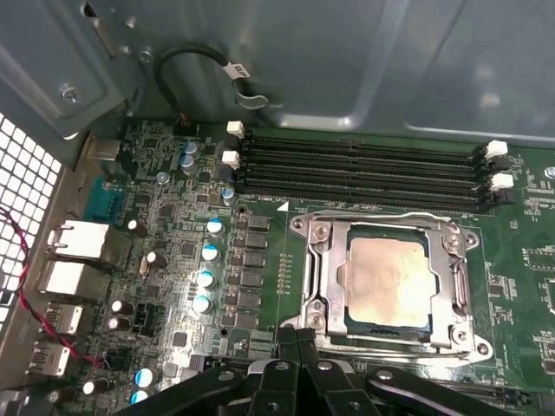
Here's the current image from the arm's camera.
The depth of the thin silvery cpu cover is 0.173 m.
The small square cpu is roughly 0.049 m across.
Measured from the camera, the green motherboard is 0.181 m away.
